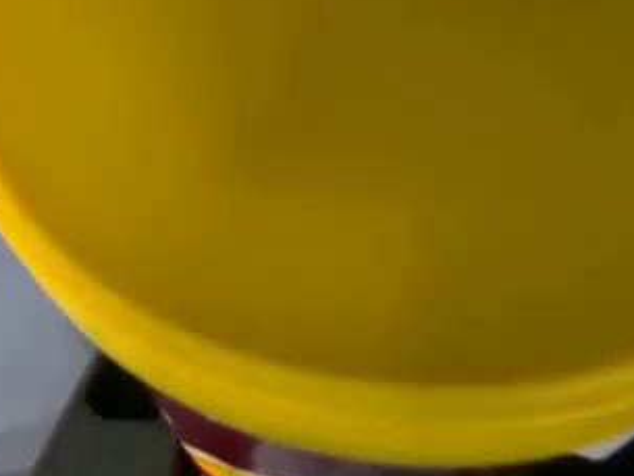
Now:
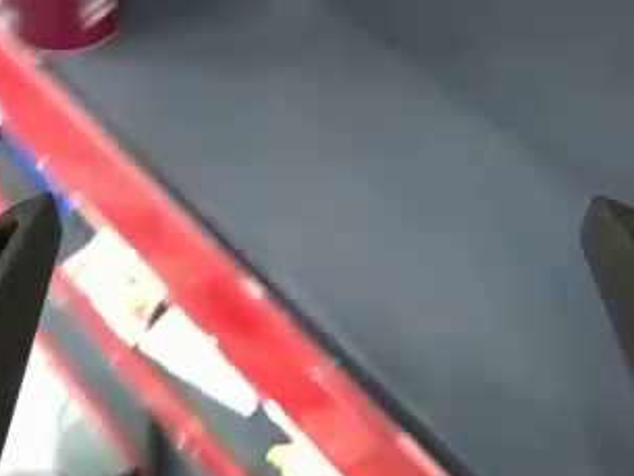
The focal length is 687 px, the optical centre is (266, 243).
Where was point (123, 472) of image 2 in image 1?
out of view
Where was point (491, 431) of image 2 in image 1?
out of view
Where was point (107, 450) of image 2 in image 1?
out of view
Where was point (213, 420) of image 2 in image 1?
out of view
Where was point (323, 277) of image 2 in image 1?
out of view
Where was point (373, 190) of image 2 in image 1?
out of view
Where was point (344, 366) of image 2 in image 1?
out of view
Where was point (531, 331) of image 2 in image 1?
out of view
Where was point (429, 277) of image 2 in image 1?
out of view
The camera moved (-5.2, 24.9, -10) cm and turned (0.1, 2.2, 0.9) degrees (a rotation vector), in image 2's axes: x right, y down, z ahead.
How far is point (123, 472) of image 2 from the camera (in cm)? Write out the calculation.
In image 1: out of view, so can't triangulate
Depth by eye: about 107.8 cm
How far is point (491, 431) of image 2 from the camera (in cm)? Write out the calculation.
In image 1: out of view, so can't triangulate
Depth by eye: about 24.1 cm
